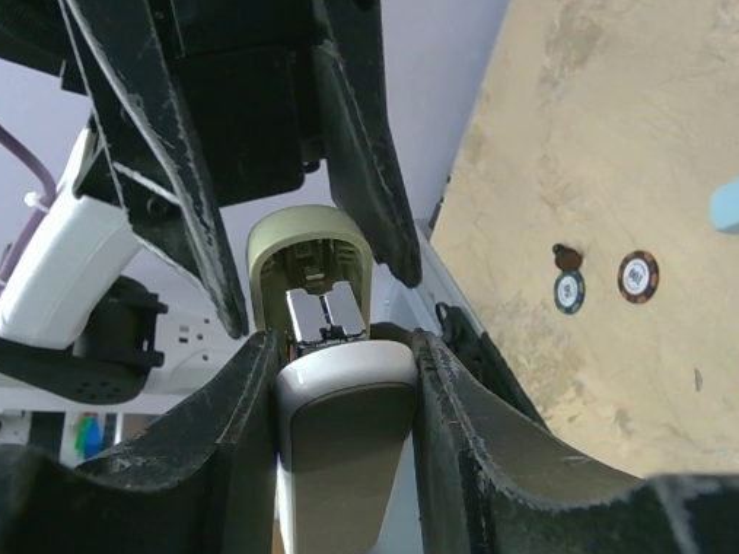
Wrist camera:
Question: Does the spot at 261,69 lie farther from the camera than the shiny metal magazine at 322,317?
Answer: Yes

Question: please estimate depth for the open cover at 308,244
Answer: 14.9 centimetres

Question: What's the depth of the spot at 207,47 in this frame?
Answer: 18.6 centimetres

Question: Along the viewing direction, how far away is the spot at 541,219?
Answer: 60.6 centimetres

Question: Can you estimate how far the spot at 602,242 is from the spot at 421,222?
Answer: 39.4 centimetres

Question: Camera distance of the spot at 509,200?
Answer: 66.3 centimetres

